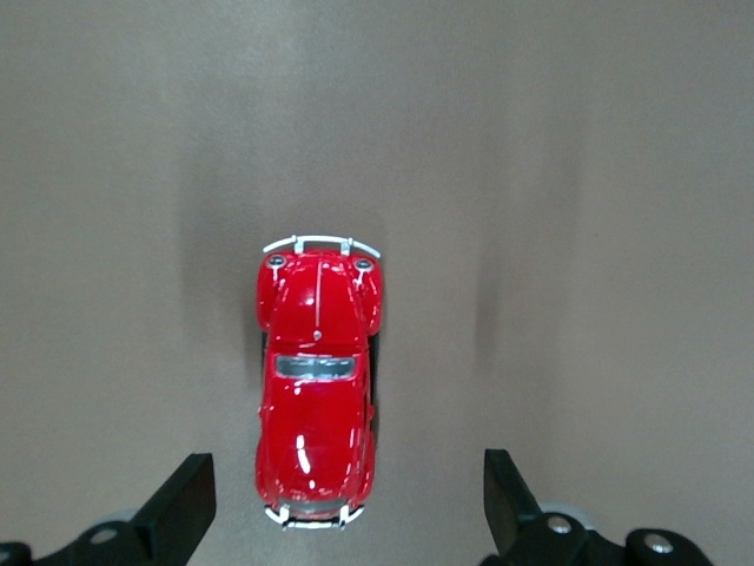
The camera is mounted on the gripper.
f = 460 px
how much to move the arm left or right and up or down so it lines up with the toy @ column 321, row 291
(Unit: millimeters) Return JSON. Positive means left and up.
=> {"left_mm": 10, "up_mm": 61}
